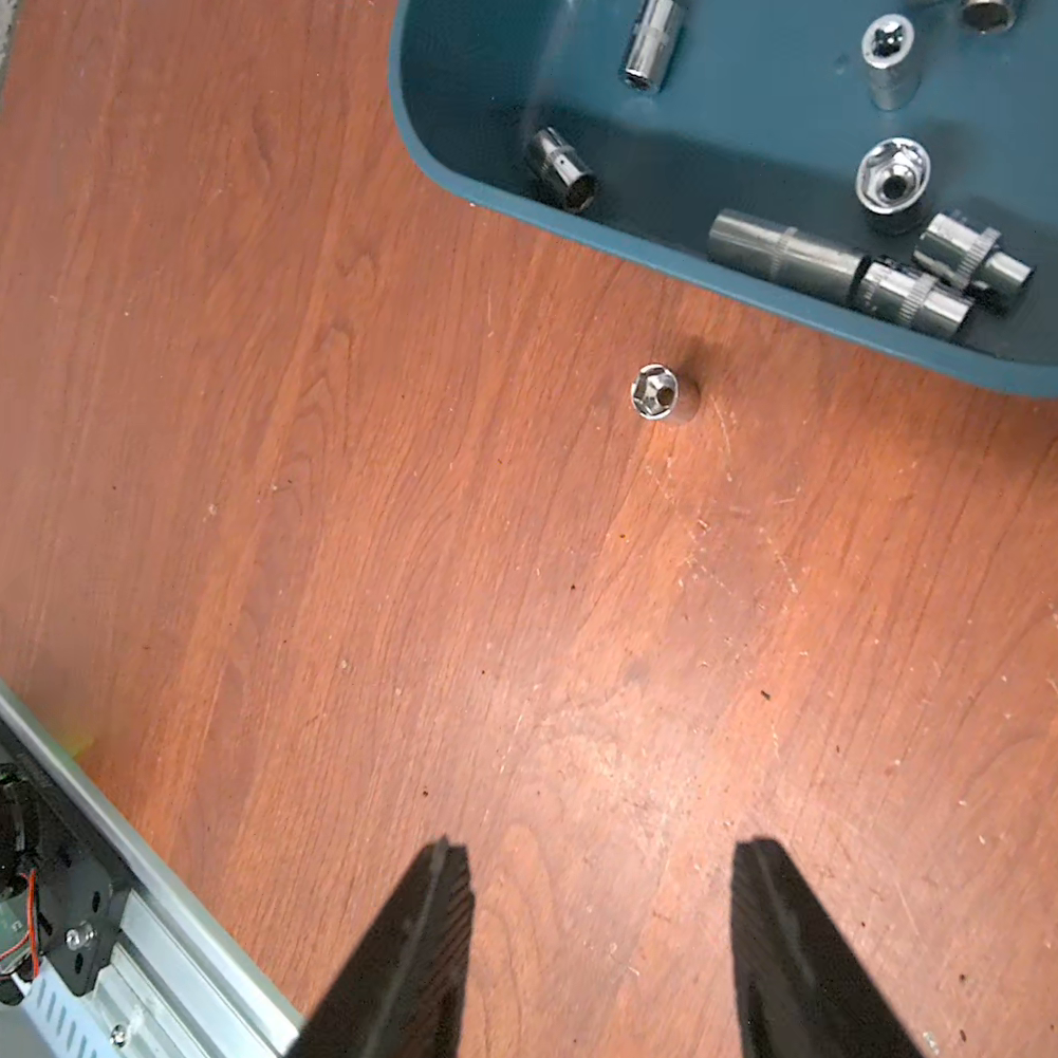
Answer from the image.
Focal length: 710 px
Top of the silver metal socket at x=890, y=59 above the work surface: 25 mm.
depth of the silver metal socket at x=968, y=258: 190 mm.
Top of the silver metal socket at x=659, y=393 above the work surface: 19 mm.
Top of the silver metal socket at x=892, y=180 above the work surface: 19 mm.
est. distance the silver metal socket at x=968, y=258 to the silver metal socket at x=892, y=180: 32 mm.
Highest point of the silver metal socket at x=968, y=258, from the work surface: 19 mm.
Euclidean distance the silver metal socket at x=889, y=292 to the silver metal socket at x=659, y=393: 74 mm.
